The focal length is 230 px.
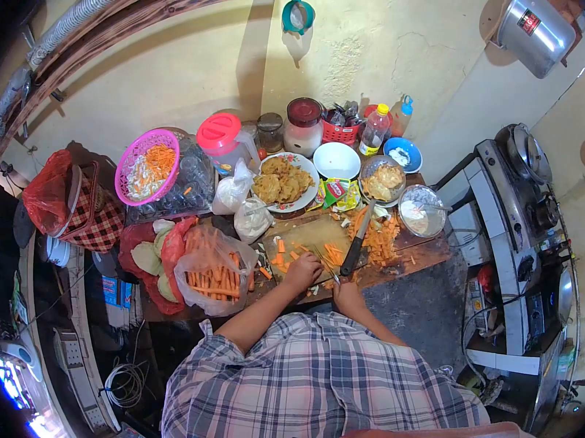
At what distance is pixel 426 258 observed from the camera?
2.145 feet

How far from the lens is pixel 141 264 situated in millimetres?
597

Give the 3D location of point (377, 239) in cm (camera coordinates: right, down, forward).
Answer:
(25.9, 6.5, 65.6)

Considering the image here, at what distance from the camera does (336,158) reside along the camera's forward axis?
0.772m

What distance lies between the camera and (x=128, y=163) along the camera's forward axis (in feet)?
2.074

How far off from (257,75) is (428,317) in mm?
1756

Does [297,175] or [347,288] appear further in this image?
[297,175]

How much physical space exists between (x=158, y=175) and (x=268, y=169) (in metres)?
0.360

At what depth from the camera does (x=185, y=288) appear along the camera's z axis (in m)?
0.501

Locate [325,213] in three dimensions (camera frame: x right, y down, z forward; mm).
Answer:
(106, -16, 713)

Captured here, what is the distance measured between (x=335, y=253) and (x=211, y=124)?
1.677 feet

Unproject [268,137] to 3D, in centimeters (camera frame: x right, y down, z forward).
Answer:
(-8.3, -27.7, 73.7)

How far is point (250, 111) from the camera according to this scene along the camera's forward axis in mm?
684

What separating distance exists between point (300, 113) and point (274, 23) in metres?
0.285

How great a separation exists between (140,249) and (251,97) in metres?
0.610

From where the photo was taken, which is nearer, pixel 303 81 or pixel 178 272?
pixel 178 272

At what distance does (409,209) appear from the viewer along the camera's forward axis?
0.695 metres

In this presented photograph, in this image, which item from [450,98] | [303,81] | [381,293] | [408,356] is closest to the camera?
[408,356]

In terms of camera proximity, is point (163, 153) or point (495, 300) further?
point (495, 300)

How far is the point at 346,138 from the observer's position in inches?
29.82

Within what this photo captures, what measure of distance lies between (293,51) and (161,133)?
20.04 inches

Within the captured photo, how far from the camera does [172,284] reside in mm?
602

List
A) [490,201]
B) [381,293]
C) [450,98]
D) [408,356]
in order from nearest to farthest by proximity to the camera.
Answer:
[408,356], [450,98], [490,201], [381,293]
